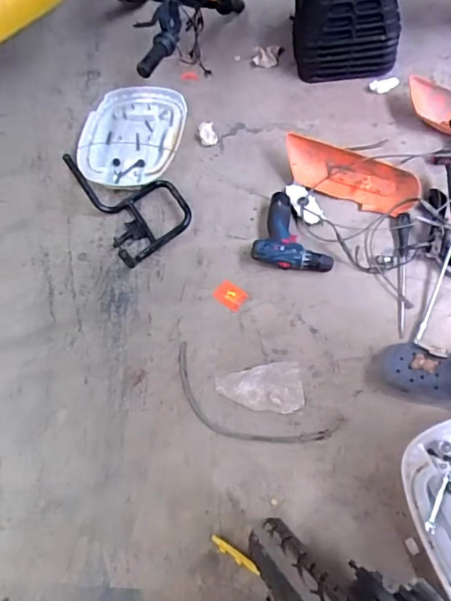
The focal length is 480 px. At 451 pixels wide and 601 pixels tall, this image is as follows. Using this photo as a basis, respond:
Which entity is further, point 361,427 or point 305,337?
point 305,337

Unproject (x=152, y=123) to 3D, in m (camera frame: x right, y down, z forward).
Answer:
(-0.198, -0.480, 1.291)

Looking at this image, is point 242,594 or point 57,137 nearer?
point 242,594

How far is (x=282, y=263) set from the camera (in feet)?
3.460

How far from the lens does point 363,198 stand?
3.742 ft

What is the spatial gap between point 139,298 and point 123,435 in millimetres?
306

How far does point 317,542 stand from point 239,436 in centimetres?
22.8

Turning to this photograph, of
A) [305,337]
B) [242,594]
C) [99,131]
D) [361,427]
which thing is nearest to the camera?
[242,594]

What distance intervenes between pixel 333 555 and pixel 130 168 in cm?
98.7

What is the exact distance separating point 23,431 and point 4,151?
2.537 feet

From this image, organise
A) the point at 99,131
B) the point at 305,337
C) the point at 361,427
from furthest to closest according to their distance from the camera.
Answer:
the point at 99,131 > the point at 305,337 > the point at 361,427

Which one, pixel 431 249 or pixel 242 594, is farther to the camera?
pixel 431 249

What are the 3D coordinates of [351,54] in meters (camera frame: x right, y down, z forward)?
(0.340, -0.667, 1.286)

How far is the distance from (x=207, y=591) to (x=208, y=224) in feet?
2.478

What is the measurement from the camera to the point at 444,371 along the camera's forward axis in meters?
0.867

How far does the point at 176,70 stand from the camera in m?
1.372

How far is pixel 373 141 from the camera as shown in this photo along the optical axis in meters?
1.235

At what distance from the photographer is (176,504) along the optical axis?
0.885 meters

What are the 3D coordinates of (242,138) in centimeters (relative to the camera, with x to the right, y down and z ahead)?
(4.7, -43.2, 127.0)

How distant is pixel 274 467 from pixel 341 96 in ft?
3.408

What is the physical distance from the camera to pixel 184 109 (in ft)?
4.306

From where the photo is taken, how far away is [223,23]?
141.7 centimetres

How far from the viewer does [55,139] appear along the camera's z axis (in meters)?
1.324
